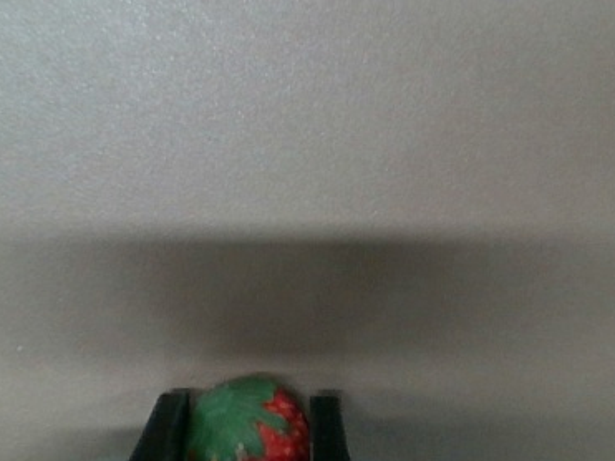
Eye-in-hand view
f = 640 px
(1) What is the distance between the spot at pixel 183,387 and the strawberry at 247,451, measured point to point? Measure in millimetres. Return JSON.
Solution: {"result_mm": 29}
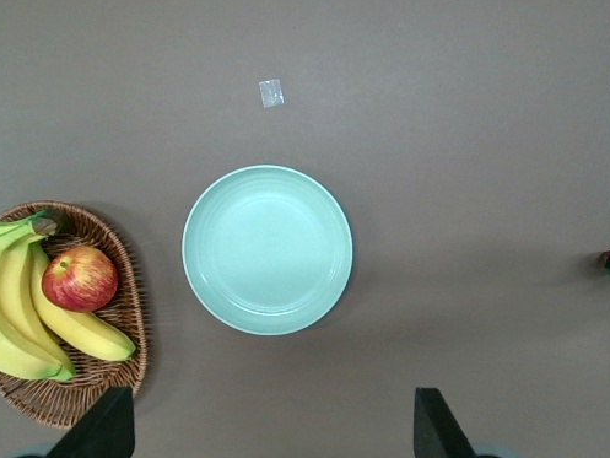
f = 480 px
(2) What is the distance between the spot at pixel 546,159 and the plate at 266,251, measured point to point? Measure in millimetres. Return JSON.
Solution: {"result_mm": 338}
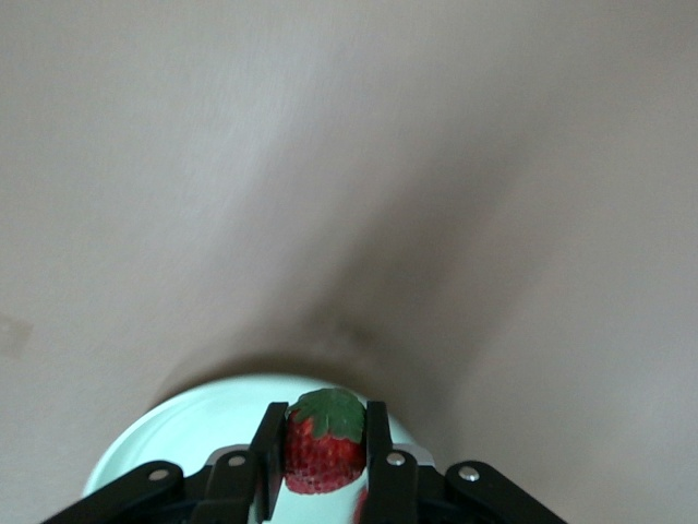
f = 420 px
(3) What is the distance between the plate at 185,438 and the strawberry at 323,449, measured point to point? Measure in millimetres. Return JSON.
Solution: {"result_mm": 145}
